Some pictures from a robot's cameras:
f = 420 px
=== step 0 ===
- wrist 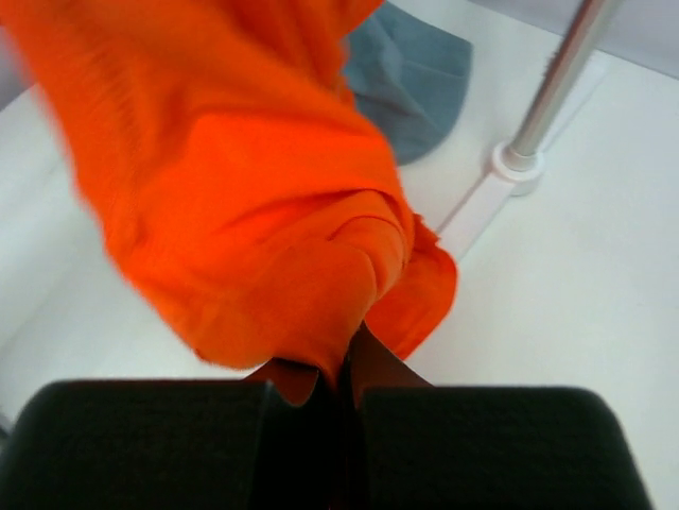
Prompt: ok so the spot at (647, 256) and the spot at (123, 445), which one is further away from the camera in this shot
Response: The spot at (647, 256) is further away.

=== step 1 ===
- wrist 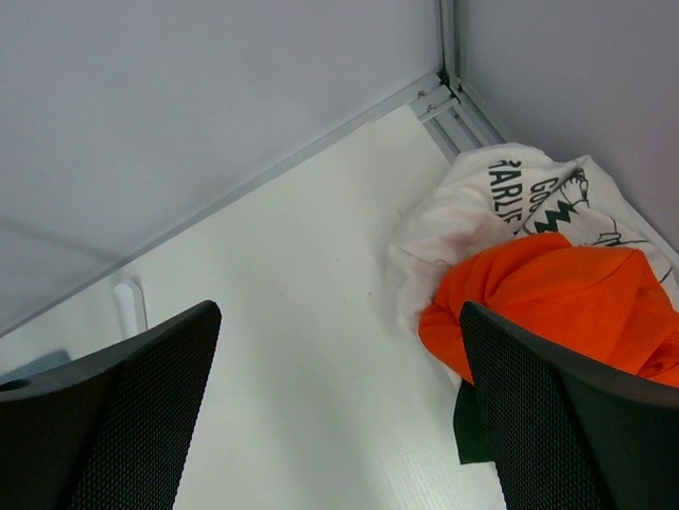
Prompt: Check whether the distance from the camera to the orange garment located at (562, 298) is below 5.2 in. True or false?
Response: false

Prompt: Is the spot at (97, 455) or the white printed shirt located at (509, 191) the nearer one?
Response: That's the spot at (97, 455).

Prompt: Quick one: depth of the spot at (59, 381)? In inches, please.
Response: The camera is 3.0 in from the spot at (59, 381).

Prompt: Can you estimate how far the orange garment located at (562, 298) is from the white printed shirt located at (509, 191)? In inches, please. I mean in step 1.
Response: It comes to 5.6 in.

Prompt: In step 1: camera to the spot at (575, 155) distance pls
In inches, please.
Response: The depth is 18.0 in.

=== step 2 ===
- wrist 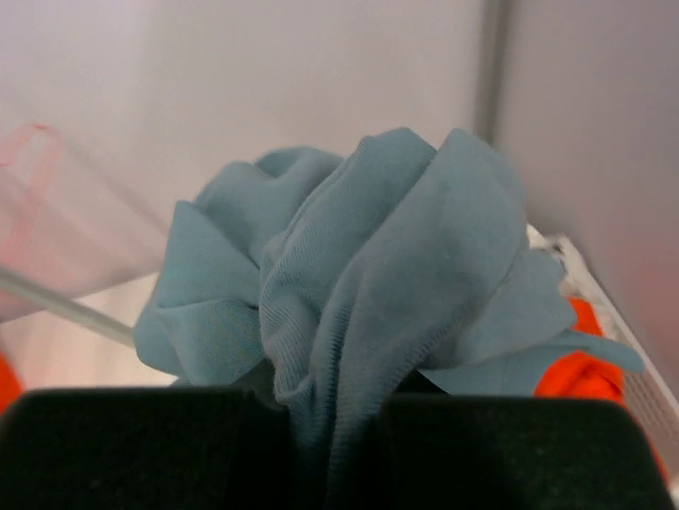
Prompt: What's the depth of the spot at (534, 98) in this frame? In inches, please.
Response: Maybe 22.3 in.

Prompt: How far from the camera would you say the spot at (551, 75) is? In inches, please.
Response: I'd say 20.0 in.

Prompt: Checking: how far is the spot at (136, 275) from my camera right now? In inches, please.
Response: 33.0 in, roughly.

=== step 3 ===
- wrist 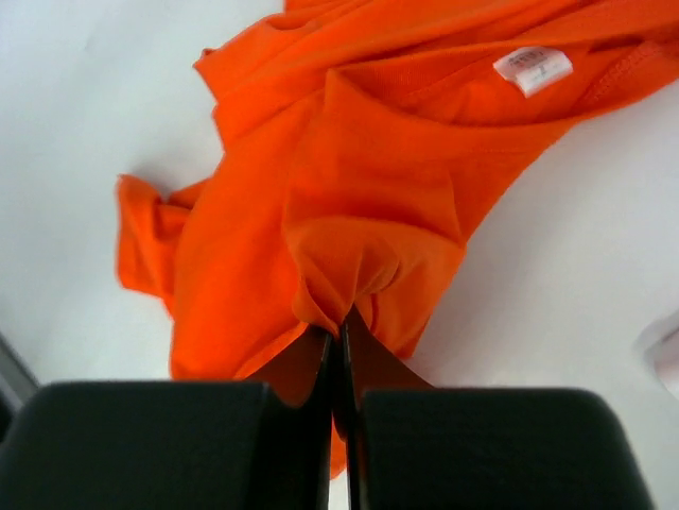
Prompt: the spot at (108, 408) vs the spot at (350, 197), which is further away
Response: Looks like the spot at (350, 197).

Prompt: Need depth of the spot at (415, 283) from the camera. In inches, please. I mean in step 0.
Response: Approximately 14.7 in.

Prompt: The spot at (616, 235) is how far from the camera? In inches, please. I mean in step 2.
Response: Depth: 19.3 in.

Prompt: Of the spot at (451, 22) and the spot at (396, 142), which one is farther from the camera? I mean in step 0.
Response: Looks like the spot at (451, 22).

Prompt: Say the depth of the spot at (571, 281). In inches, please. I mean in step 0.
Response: It's about 15.8 in away.

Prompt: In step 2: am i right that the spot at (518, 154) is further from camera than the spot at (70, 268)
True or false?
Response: false

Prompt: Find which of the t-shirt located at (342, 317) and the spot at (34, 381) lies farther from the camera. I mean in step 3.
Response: The farther one is the spot at (34, 381).

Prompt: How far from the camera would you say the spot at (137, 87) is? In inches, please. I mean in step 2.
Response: Roughly 20.9 in from the viewpoint.

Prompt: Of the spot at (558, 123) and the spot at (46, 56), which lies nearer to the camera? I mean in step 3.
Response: The spot at (558, 123), I think.

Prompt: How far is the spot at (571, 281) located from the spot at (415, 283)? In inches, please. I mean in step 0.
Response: approx 6.3 in

